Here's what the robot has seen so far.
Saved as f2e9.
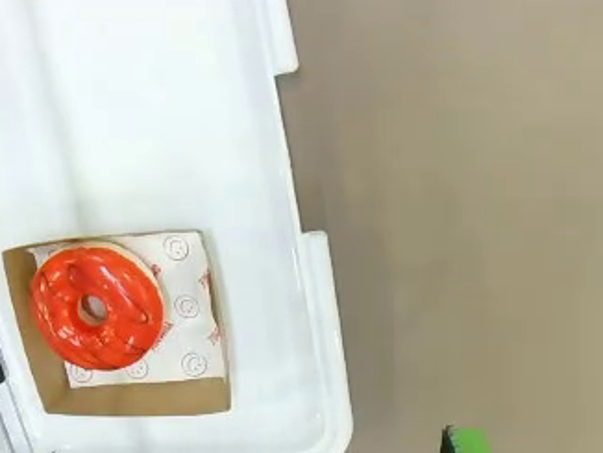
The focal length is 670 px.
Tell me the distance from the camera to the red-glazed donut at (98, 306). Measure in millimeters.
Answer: 415
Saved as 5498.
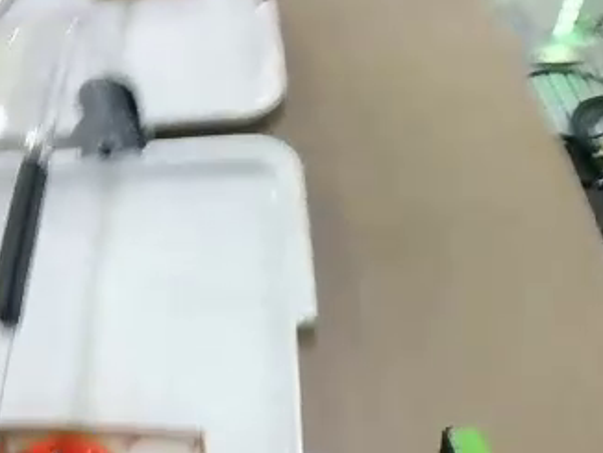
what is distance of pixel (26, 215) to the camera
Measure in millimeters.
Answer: 328
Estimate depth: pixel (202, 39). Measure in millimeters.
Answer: 687
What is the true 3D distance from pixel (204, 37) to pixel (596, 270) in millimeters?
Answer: 452
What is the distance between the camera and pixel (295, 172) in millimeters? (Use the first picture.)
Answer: 427
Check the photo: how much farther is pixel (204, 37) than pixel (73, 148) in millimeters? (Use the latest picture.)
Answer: 137
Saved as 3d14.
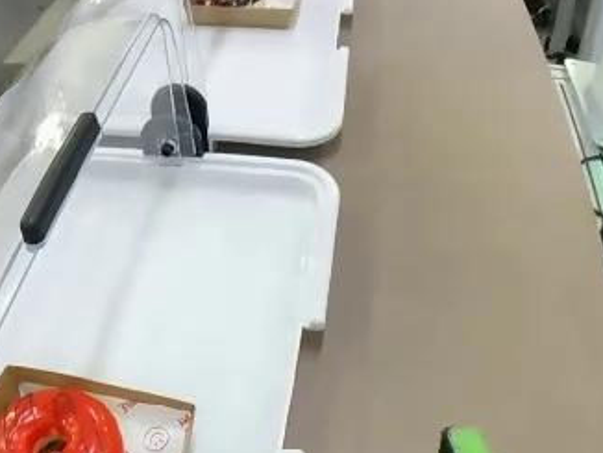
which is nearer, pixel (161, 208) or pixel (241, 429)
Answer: pixel (241, 429)
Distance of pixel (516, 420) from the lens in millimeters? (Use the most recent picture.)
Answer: 476
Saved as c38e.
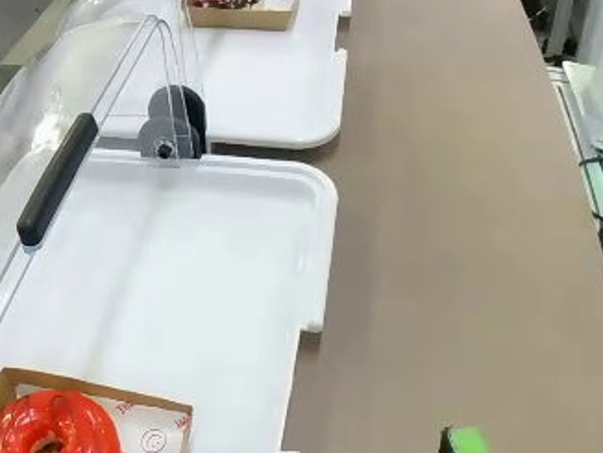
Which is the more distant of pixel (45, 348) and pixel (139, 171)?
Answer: pixel (139, 171)
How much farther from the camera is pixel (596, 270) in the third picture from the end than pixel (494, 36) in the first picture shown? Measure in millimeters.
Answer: 140
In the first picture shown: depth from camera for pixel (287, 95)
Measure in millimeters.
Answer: 413
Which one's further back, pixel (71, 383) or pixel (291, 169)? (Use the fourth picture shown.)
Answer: pixel (291, 169)
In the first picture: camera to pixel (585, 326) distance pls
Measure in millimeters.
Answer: 474
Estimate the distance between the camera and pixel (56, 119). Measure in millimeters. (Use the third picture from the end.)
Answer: 589
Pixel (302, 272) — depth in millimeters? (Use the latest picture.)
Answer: 533
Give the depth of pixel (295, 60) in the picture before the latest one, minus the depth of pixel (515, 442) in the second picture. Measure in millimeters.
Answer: 345
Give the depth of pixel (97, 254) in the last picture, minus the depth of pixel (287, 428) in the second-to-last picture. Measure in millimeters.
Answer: 82
